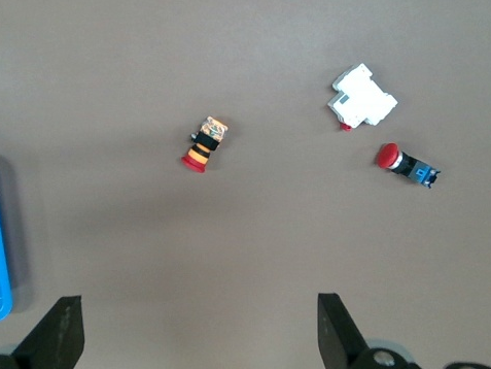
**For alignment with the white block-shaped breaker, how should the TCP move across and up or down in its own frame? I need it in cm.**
19.4 centimetres right, 8.8 centimetres up

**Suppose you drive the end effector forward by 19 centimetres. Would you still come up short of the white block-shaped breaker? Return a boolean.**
True

